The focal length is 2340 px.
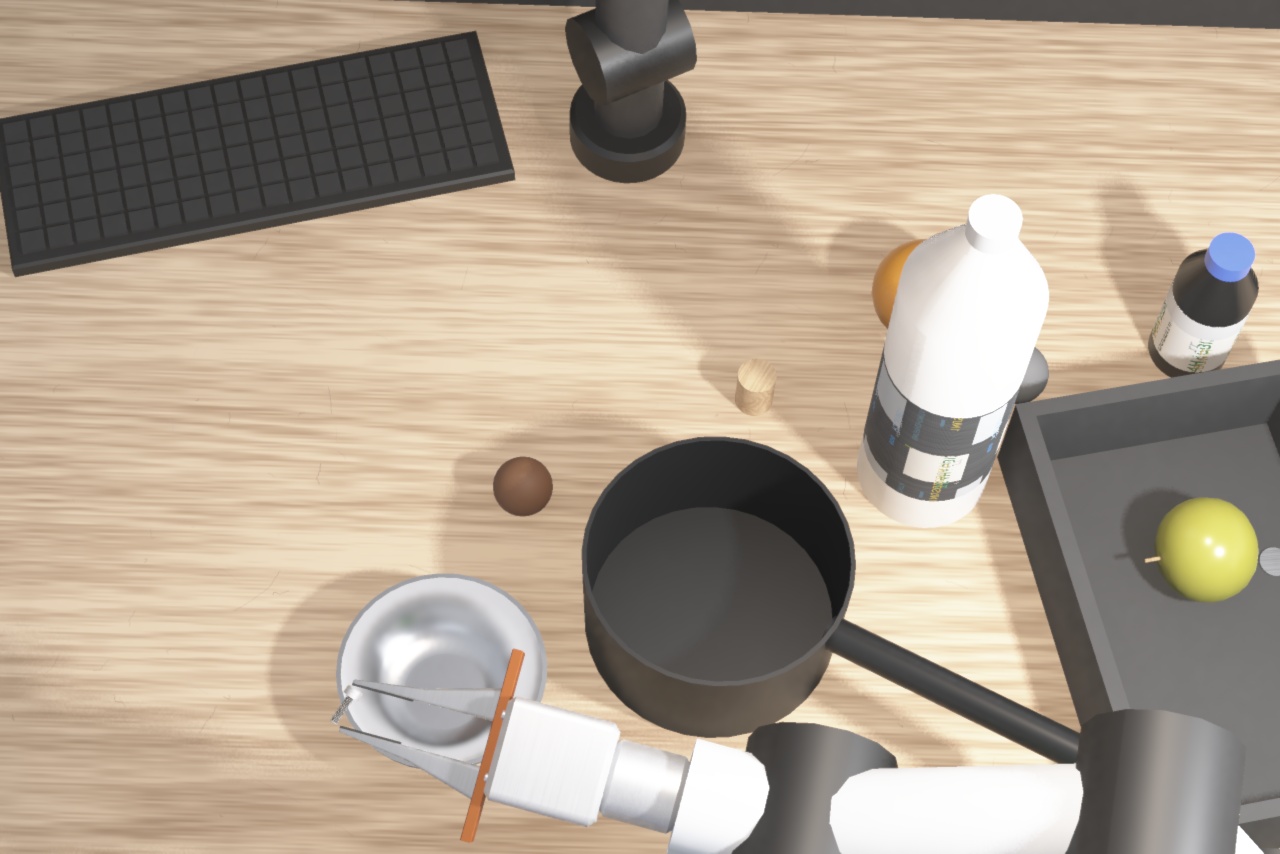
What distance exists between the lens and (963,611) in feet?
5.048

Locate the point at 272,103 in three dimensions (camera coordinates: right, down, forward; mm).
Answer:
(-266, -234, 1694)

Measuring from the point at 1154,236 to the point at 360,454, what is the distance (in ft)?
1.927

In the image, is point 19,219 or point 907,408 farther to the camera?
point 19,219

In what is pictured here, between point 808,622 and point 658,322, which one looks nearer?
point 808,622

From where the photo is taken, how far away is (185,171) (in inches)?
65.52

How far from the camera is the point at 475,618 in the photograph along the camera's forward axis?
4.955ft

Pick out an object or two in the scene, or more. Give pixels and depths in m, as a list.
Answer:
- bolt [351, 696]: 1.255 m
- ball [522, 486]: 1.531 m

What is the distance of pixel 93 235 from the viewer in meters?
1.637

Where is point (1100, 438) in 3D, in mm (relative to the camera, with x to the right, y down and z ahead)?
(309, 8, 1574)

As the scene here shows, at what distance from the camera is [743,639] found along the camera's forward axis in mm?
1521

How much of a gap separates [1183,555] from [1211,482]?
0.106 metres

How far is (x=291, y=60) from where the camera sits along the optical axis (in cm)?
173.3

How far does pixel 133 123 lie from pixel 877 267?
543 mm

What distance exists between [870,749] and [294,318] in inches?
23.17

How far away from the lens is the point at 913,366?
140.3cm

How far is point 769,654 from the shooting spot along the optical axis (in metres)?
1.516

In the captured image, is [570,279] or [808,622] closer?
[808,622]
